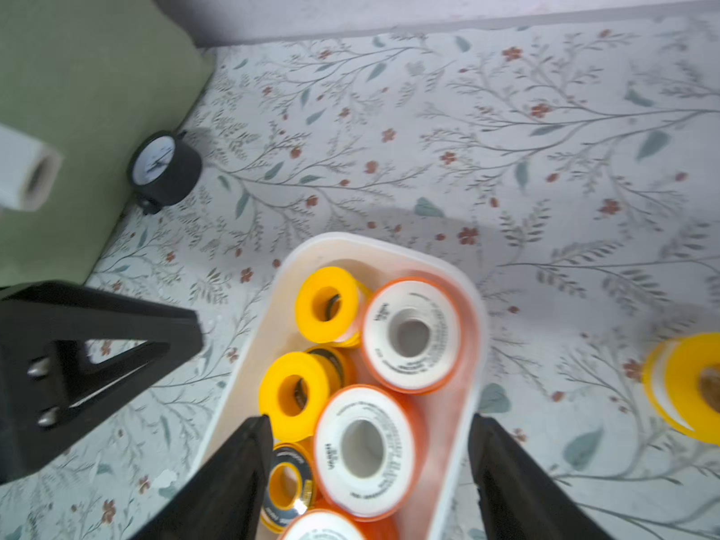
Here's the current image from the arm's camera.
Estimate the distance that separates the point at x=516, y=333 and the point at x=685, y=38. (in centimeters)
Best guess: 29.0 centimeters.

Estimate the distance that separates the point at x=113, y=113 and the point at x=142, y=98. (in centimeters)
Best guess: 4.2 centimeters.

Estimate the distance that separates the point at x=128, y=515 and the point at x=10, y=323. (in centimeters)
Best guess: 27.8 centimeters.

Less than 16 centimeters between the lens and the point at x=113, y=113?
Nope

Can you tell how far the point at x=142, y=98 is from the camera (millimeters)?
About 404 millimeters.

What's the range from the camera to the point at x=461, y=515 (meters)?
0.210 meters.

